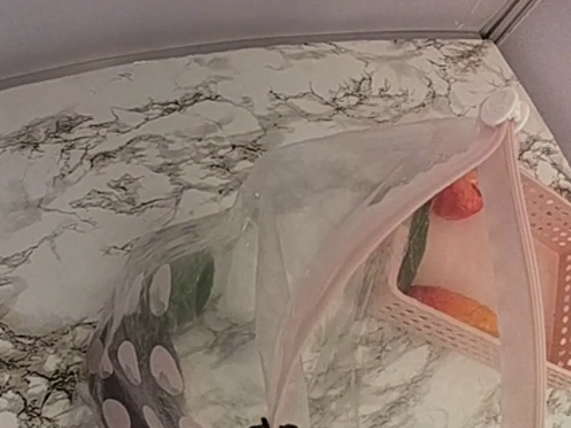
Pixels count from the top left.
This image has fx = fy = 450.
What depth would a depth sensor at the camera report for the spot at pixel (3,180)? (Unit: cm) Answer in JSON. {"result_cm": 38.0}
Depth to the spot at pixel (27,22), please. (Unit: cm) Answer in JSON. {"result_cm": 38.9}
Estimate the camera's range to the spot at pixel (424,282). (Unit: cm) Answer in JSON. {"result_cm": 42.7}
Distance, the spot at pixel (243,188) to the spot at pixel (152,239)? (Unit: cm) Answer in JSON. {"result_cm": 10.3}
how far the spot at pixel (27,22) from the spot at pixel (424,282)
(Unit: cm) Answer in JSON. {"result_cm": 48.5}
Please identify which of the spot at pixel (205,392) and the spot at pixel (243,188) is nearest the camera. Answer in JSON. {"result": "spot at pixel (205,392)"}
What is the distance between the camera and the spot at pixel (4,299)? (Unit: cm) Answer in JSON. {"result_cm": 33.9}
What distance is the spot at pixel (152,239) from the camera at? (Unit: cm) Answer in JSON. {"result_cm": 40.0}
